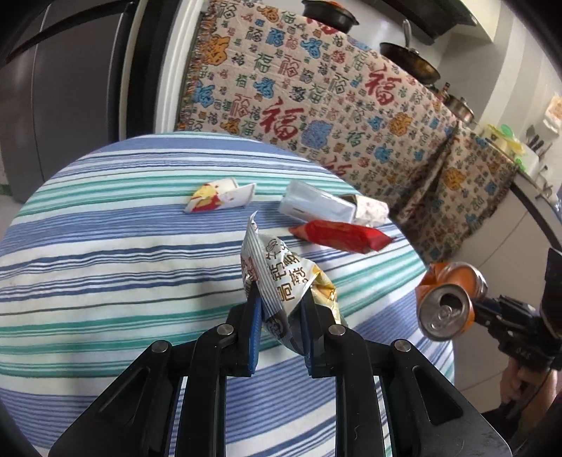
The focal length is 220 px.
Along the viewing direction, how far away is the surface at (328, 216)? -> 25.5 centimeters
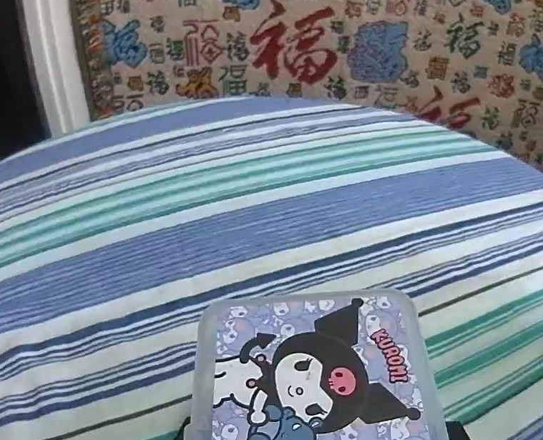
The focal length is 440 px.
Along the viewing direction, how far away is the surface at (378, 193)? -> 30.2 centimeters
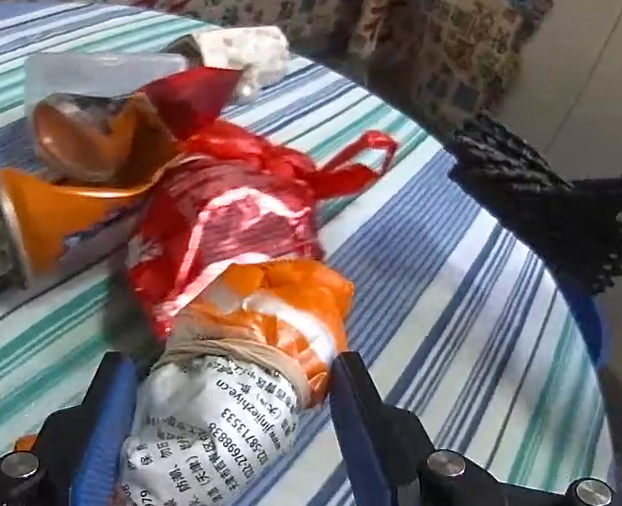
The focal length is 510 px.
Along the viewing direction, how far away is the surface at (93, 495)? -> 7.3 centimeters
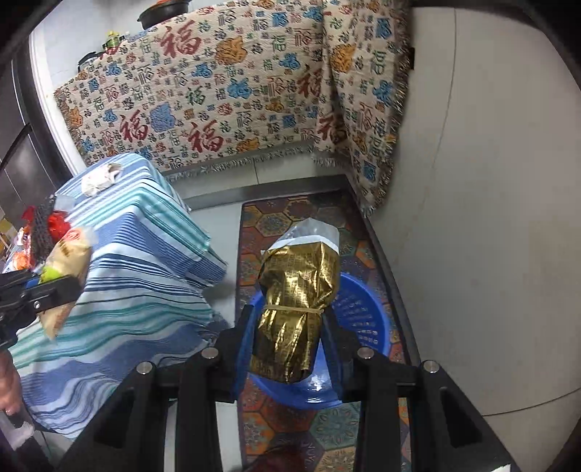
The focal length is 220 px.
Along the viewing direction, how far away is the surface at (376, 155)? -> 46.3 centimeters
